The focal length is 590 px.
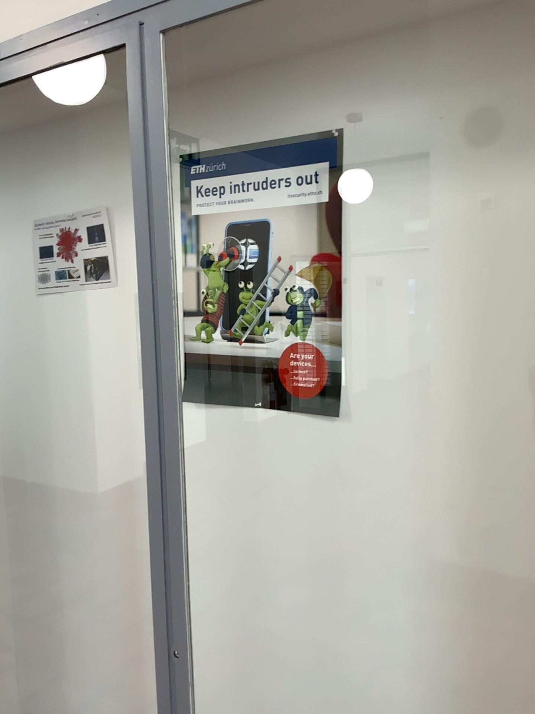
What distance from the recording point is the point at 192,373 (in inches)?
57.4

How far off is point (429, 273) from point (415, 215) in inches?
4.6

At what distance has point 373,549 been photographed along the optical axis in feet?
4.13

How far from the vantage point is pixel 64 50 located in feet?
3.46

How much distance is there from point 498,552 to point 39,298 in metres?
1.36

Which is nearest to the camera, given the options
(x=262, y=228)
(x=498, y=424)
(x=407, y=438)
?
(x=498, y=424)

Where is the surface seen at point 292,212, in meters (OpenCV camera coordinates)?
(0.06, -0.30, 1.28)

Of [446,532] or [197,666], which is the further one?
[197,666]

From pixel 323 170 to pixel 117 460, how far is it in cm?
94

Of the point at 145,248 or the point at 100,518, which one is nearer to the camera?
the point at 145,248

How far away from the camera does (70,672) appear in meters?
1.78

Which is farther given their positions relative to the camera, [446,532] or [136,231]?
[446,532]

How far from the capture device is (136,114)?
38.7 inches

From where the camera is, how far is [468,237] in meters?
1.10

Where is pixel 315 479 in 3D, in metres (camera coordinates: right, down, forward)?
(0.11, 0.29, 1.31)

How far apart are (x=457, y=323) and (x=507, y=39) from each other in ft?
1.66

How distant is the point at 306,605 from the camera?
1350 millimetres

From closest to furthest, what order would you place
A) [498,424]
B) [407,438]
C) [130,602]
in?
[498,424]
[407,438]
[130,602]

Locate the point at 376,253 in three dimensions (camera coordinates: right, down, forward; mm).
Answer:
(222, -193, 1201)

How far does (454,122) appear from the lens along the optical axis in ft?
3.60

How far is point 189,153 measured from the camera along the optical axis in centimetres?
141

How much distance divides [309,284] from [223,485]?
1.76ft

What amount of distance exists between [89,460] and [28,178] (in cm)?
82
